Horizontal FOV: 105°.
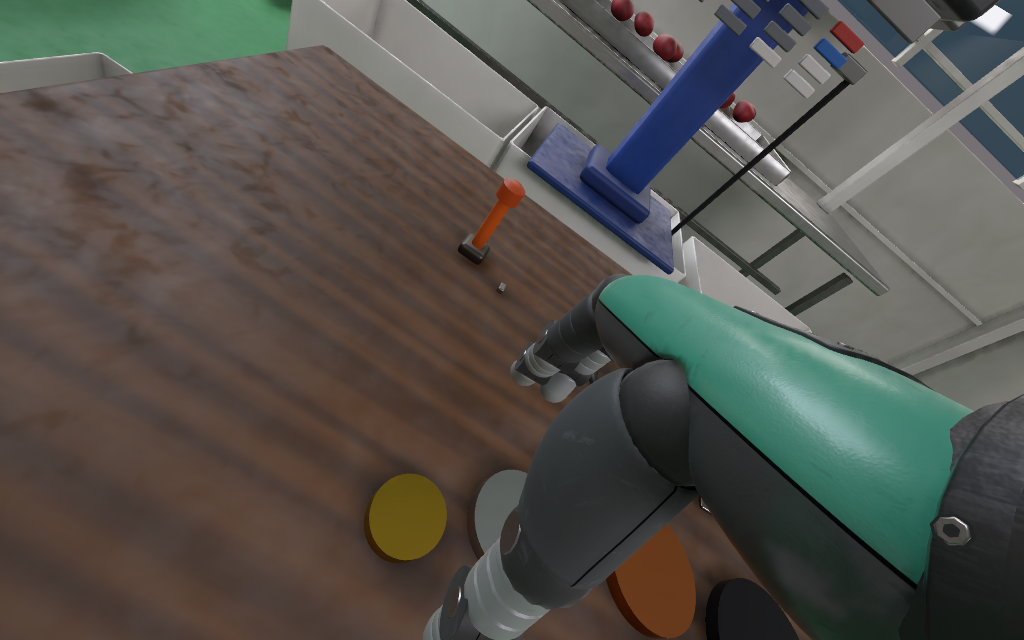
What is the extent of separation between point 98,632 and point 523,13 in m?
3.436

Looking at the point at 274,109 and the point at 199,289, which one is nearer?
the point at 199,289

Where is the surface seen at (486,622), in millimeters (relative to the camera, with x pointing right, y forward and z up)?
(-8, 122, -94)

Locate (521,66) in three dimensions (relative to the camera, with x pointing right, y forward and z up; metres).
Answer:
(0.071, 2.943, 1.894)

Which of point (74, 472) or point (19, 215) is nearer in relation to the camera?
point (74, 472)

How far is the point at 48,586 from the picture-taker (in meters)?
0.190

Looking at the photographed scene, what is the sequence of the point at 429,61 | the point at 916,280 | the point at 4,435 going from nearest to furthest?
the point at 4,435, the point at 429,61, the point at 916,280

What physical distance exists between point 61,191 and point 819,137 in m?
3.642

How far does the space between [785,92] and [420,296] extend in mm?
3273

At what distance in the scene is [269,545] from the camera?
240 millimetres

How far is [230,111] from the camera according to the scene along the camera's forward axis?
431mm

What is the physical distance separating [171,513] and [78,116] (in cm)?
35.1

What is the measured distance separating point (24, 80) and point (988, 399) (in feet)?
17.553

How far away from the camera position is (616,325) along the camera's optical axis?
0.420 ft

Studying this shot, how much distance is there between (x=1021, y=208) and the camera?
265.6cm

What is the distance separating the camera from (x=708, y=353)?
8.7 cm

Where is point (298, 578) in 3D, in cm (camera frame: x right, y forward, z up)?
(-12.9, 23.9, -15.7)

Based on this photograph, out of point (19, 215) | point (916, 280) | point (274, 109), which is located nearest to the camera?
point (19, 215)

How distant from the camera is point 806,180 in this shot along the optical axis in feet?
9.497

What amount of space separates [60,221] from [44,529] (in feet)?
0.703

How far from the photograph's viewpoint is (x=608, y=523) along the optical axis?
94mm

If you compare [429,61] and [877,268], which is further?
[877,268]

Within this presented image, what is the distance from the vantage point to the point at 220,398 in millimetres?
271
